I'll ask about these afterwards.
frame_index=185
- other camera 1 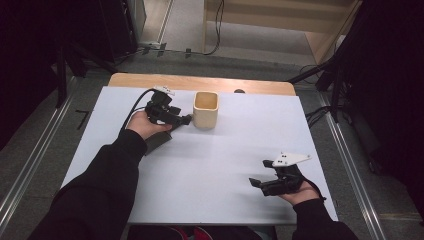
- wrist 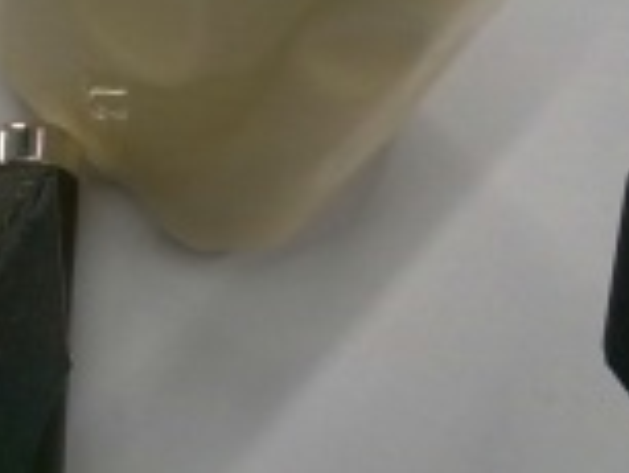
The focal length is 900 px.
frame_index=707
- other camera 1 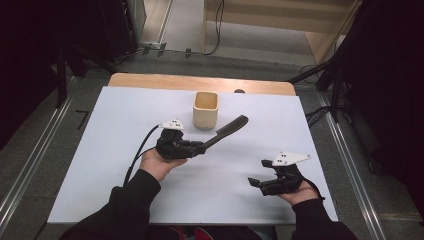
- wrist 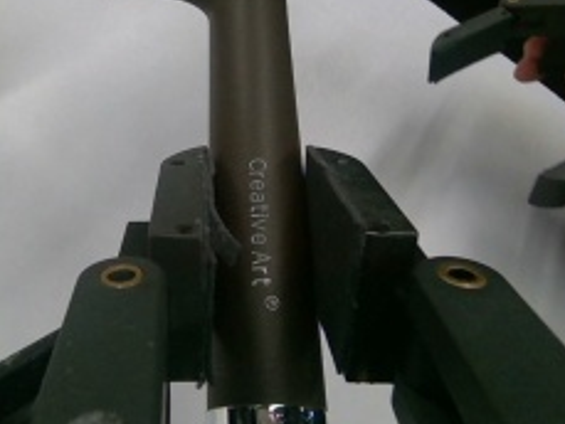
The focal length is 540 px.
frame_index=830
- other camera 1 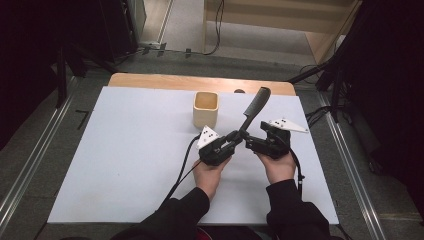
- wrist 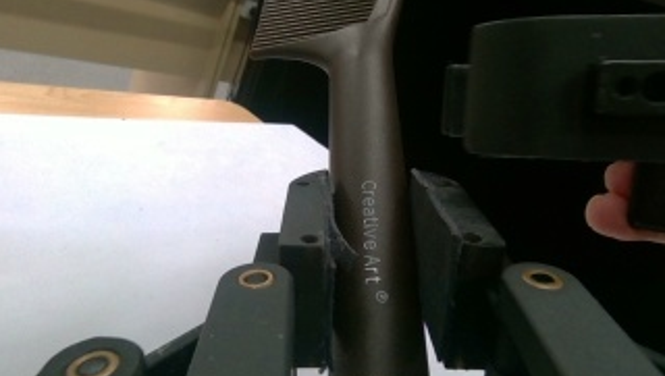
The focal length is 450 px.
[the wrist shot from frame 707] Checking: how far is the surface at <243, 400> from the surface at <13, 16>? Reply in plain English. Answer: Best guess: 0.220 m.
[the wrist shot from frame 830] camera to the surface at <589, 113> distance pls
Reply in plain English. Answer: The camera is 0.076 m from the surface at <589, 113>.
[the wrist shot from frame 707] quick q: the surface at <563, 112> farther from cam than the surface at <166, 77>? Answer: yes
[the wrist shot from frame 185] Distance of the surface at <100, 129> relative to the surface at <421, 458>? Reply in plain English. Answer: About 0.093 m apart.
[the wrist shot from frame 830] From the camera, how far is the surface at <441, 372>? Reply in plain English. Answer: I'd say 0.242 m.
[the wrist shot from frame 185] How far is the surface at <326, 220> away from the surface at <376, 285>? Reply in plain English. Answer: I get 0.019 m.
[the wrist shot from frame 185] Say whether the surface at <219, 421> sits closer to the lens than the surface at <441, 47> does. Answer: no
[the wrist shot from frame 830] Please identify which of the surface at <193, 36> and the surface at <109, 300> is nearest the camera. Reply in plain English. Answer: The surface at <109, 300> is closer.
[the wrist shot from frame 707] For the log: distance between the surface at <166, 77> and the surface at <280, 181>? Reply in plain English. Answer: 0.181 m
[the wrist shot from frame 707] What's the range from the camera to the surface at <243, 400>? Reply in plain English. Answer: Looks like 0.080 m.
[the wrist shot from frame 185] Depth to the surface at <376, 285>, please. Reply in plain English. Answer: About 0.202 m.
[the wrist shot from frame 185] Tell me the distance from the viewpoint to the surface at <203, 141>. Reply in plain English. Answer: The depth is 0.152 m.
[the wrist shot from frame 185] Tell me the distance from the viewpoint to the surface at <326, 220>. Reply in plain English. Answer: 0.205 m or so.
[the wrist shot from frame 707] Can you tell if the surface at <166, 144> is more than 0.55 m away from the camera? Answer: no
